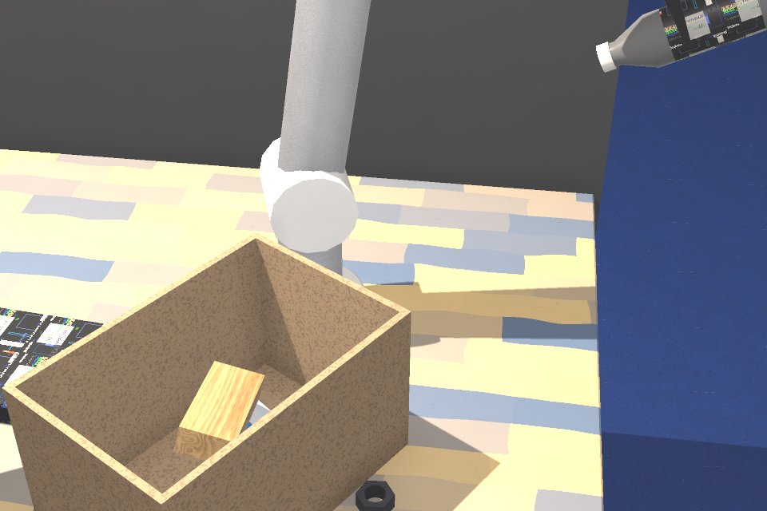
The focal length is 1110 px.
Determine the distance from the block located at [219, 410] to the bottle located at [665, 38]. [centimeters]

59.0 centimeters

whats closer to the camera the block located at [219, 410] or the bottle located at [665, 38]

the block

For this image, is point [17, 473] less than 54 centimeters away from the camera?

no

